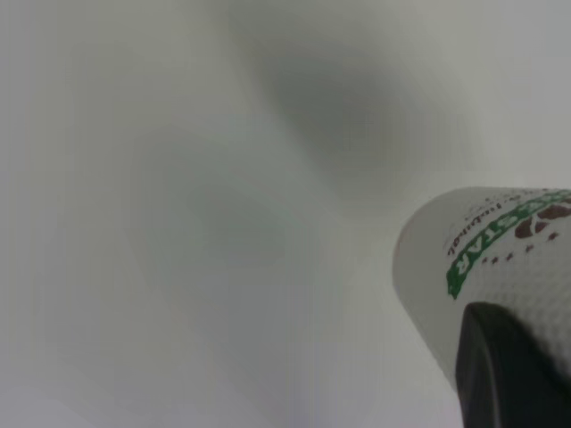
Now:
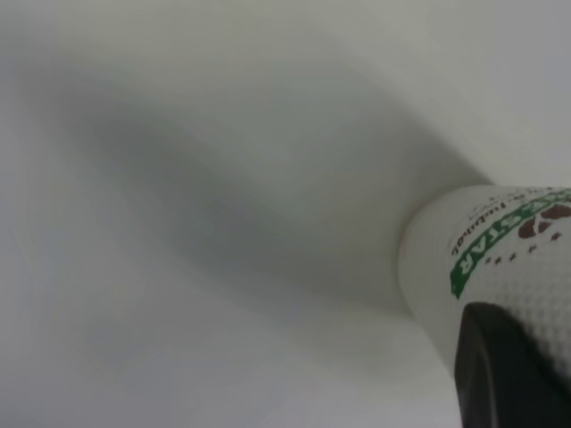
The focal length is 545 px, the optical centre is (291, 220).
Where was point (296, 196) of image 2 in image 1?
[356, 142]
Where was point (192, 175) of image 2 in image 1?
[298, 105]
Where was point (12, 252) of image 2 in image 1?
[184, 114]
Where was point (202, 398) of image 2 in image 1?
[256, 243]
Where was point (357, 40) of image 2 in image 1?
[431, 56]
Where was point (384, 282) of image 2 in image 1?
[392, 218]
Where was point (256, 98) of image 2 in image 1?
[354, 72]
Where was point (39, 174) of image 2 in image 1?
[215, 74]
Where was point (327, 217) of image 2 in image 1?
[371, 162]
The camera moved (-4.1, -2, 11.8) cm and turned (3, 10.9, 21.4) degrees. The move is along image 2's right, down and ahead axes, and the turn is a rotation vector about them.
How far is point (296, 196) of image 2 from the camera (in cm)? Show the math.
Match in image 1: (356, 142)
Lens distortion: small
Without the rotation = (356, 142) rotated by (-3, -10.9, -21.4) degrees = (227, 171)
Disparity in x = 227 - 296 = -69 px
Pixels from centre = 227 - 291 = -64 px
Depth = (focal length × move right - pixels from centre × move ahead) / disparity = (545 × (-4.1) - (-64) × 11.8) / (-69) = (-2234.5 - (-755.2)) / (-69) = -1479.3 / (-69) = 21.4 cm
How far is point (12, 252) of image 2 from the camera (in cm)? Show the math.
Match in image 1: (184, 114)
Lens distortion: small
Without the rotation = (184, 114) rotated by (-3, -10.9, -21.4) degrees = (46, 206)
Disparity in y = 206 - 252 = -46 px
Pixels from centre = 206 - 220 = -14 px
Depth = (focal length × move down - pixels from centre × move ahead) / disparity = (545 × (-2) - (-14) × 11.8) / (-46) = (-1090 - (-165.2)) / (-46) = -924.8 / (-46) = 20.1 cm
